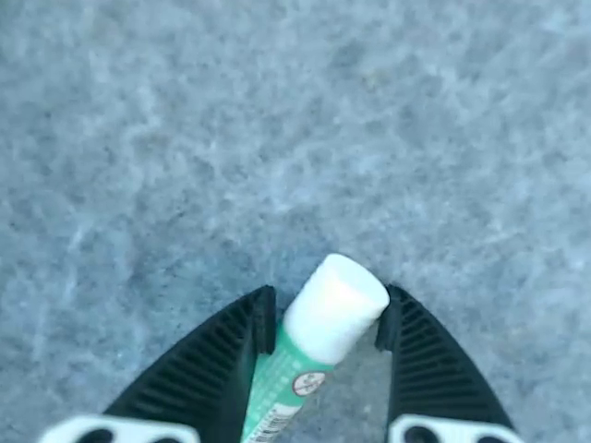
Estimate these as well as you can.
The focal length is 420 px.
How far from the camera would you say point (136, 54) is (cm)?

About 10.1 cm

What depth would a depth sensor at the camera report for point (500, 317) (cm)?

About 12.1 cm

camera to point (232, 89) distance pls
(in cm)

About 10.2 cm

